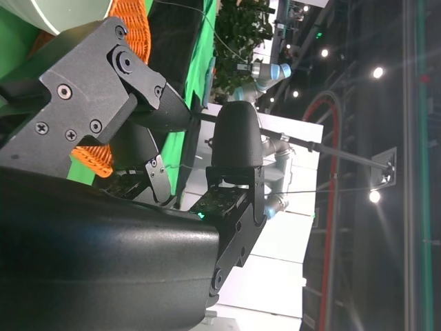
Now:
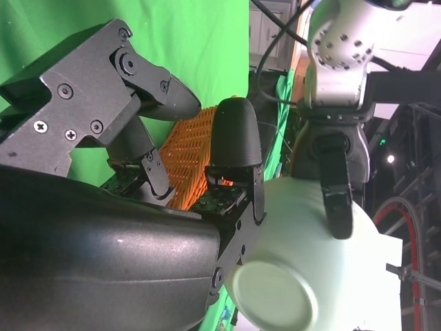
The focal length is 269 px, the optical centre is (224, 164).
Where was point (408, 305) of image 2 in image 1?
[324, 181]
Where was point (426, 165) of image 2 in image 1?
[353, 58]
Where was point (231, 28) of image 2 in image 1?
out of view
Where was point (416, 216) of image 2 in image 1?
[340, 107]
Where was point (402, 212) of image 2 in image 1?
[329, 104]
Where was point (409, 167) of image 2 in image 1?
[339, 60]
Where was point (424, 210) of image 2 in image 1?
[347, 101]
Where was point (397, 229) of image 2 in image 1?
[325, 120]
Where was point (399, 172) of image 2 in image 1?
[330, 66]
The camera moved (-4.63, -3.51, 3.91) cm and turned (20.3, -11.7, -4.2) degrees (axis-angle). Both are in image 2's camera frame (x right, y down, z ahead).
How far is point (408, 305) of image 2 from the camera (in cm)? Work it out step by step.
Same point in image 1: (324, 181)
Lens distortion: small
Corrected for the turn = (324, 181) rotated by (-20.3, 11.7, 4.2) degrees = (402, 303)
Disparity in x = 402 - 408 = -6 px, too small to triangulate
Depth by eye ≈ 371.8 cm
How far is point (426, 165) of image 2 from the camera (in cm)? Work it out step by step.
Same point in image 1: (353, 58)
Lens distortion: small
Corrected for the turn = (353, 58) rotated by (-20.3, 11.7, 4.2) degrees = (421, 164)
Disparity in x = 421 - 426 = -5 px, too small to triangulate
Depth by eye ≈ 401.6 cm
